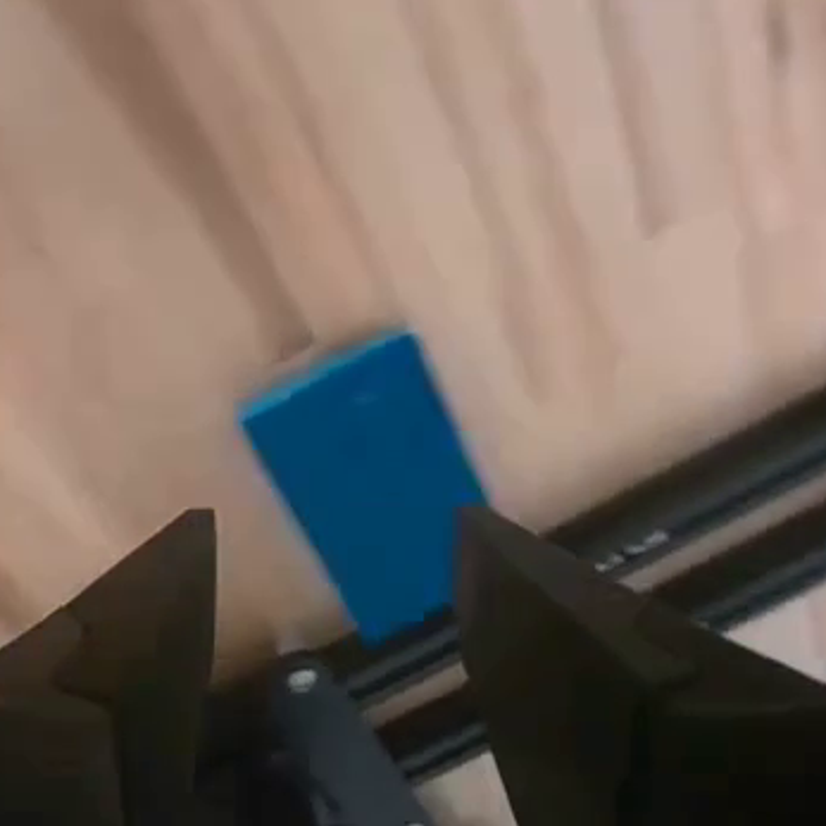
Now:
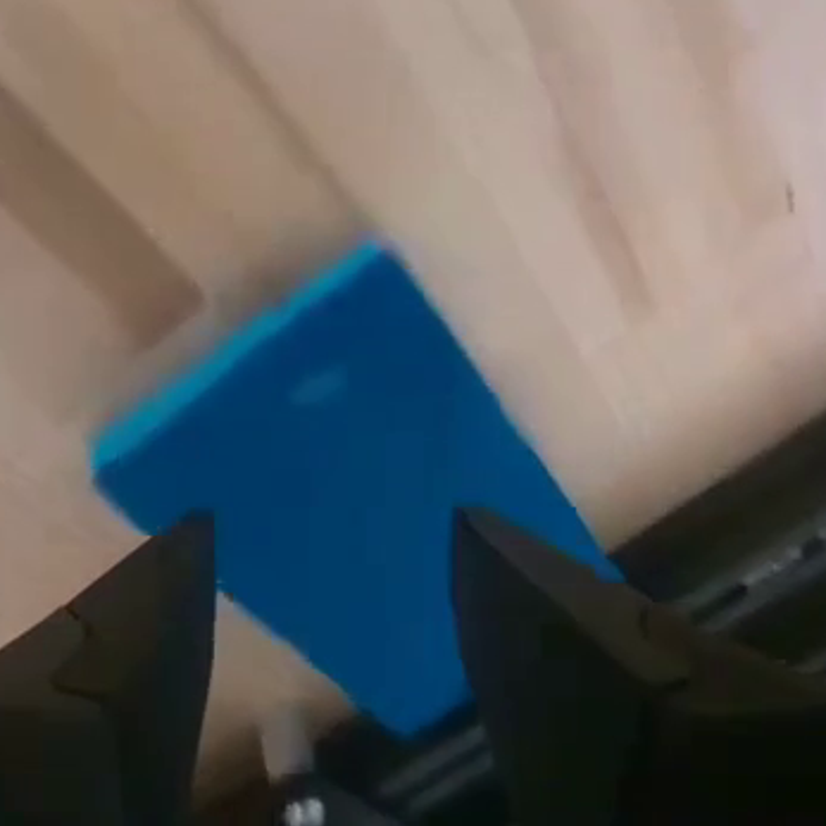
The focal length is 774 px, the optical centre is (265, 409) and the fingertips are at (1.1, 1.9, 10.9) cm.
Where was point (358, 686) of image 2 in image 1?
[352, 596]
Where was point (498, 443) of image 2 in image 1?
[453, 466]
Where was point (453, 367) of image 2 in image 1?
[433, 414]
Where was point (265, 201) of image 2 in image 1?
[350, 289]
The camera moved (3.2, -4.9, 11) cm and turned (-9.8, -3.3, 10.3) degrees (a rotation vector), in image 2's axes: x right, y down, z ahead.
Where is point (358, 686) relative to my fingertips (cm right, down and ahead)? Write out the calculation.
In image 1: (352, 596)
Lens distortion: small
With the camera's turn undone = (352, 596) rotated by (9.8, 3.3, -10.3) degrees = (415, 440)
Disparity in y = 440 - 686 = -246 px
Pixels from centre = 440 - 409 = 31 px
Depth = (focal length * move down - pixels from centre * move ahead) / disparity = (774 * (-4.9) - 31 * 11) / (-246) = (-3792.6 - 341) / (-246) = -4133.6 / (-246) = 16.8 cm
Right of the camera = (x - centre x) * depth / focal length = (358 - 265) * 16.8 / 774 = 2.0 cm
Down from the camera = (y - centre y) * depth / focal length = (686 - 409) * 16.8 / 774 = 6.0 cm
From the fingertips = (right, down, depth) - fingertips = (2.0, 6.0, 16.8) - (1.1, 1.9, 10.9) = (0.9, 4.1, 5.9) cm
Between the fingers? no
